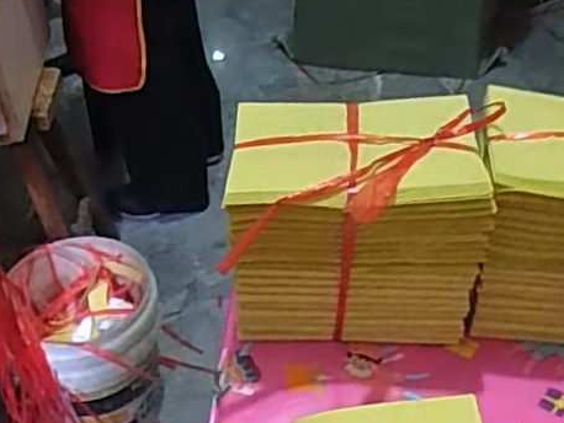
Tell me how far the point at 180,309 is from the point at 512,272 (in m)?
1.137

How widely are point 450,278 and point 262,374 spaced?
144 mm

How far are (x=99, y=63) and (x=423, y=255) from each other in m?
1.205

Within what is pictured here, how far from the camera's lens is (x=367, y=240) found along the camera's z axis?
0.501 meters

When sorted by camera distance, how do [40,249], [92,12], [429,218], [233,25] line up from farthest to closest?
[233,25] > [92,12] > [40,249] > [429,218]

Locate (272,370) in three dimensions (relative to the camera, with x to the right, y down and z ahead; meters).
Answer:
(-0.006, 0.110, 0.554)

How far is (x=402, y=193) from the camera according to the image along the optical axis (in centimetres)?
48.9

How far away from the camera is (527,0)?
7.951ft

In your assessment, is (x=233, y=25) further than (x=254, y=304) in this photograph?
Yes

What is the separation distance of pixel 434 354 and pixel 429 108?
0.173m

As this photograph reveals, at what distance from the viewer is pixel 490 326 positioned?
22.18 inches

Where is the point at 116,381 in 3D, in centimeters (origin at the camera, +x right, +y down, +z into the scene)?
(-25.8, 26.6, 125.1)

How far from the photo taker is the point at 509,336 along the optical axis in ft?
1.861

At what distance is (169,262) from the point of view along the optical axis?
173.9 cm

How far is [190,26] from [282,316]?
139.7 centimetres

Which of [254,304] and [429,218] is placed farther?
[254,304]

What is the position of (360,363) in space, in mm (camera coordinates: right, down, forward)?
(54, 105, 556)

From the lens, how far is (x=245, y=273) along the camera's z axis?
528mm

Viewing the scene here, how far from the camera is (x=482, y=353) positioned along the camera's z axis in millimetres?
566

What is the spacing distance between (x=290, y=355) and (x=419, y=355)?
0.297 ft

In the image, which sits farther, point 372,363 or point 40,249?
point 40,249

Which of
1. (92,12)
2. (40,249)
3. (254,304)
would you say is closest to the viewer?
(254,304)

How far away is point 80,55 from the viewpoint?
1635 millimetres
